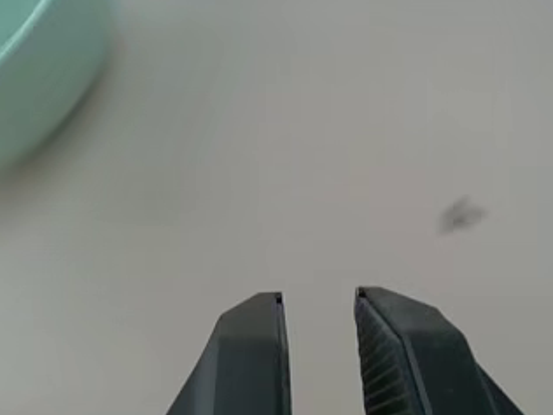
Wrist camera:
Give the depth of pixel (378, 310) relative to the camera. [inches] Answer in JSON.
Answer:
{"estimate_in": 3.4}
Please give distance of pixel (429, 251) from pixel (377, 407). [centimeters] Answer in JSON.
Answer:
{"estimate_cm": 11.0}
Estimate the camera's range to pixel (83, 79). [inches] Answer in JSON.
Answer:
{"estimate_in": 8.9}
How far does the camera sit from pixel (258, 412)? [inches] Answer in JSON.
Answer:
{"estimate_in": 2.5}
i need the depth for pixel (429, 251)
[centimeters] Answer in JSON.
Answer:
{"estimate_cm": 18.6}
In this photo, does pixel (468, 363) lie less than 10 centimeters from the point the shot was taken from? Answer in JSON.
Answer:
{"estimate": true}
